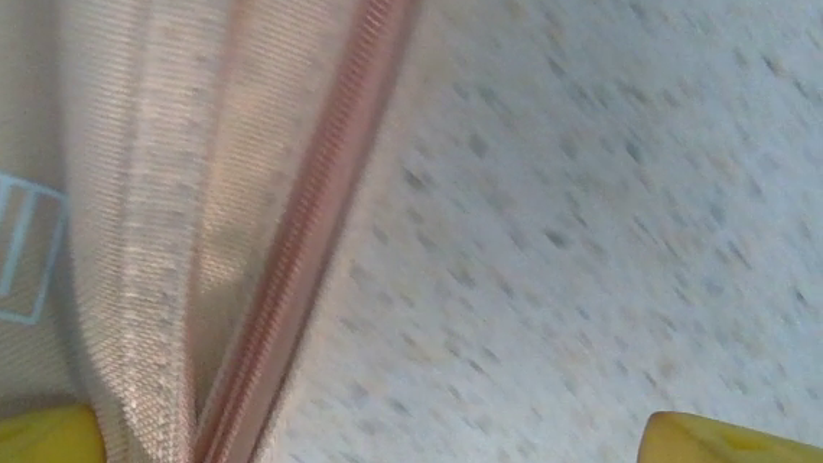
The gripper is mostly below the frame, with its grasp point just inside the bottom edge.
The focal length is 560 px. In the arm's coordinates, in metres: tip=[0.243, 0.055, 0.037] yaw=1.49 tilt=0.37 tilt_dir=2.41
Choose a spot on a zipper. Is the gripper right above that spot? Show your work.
Zipper: at (247, 393)
Spot straight below the gripper: (338, 371)
Offset right in the picture ≈ -0.020 m
Offset up in the picture ≈ -0.002 m
Picture right, in the arm's axes = (cos(yaw), sin(yaw)) = (cos(1.49), sin(1.49)) = (0.081, 0.997)
Picture up, in the arm's axes = (-sin(yaw), cos(yaw)) = (-0.997, 0.081)
Move = offset right × picture right + offset up × picture up = -0.020 × (0.081, 0.997) + (-0.002) × (-0.997, 0.081) = (0.000, -0.020) m
Target = tip + move = (0.243, 0.055) + (0.000, -0.020) = (0.243, 0.035) m
Length of the move = √(0.000² + (-0.020)²) = 0.02000 m
Lined up (within 0.02 m)? 0.02000 ≥ 0.02, so no
